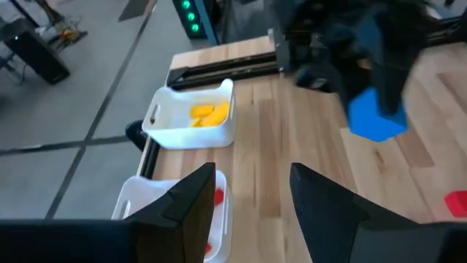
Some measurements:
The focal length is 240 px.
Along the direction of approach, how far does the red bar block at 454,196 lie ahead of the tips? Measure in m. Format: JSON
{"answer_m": 0.192}
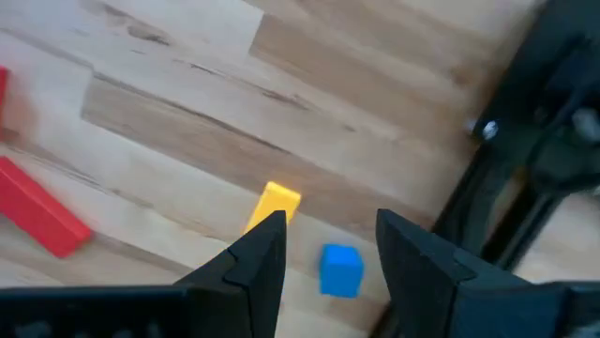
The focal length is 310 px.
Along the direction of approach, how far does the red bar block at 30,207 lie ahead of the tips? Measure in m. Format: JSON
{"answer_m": 0.117}
